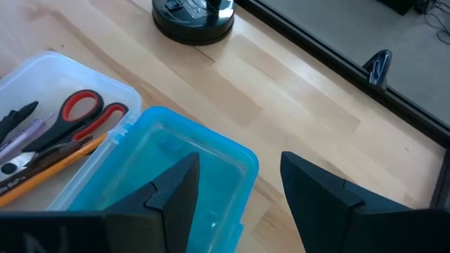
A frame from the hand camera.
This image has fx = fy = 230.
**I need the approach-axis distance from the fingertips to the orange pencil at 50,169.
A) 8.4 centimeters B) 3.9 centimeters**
A

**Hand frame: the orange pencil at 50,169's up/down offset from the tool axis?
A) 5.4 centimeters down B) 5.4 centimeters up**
A

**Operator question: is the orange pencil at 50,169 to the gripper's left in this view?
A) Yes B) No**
A

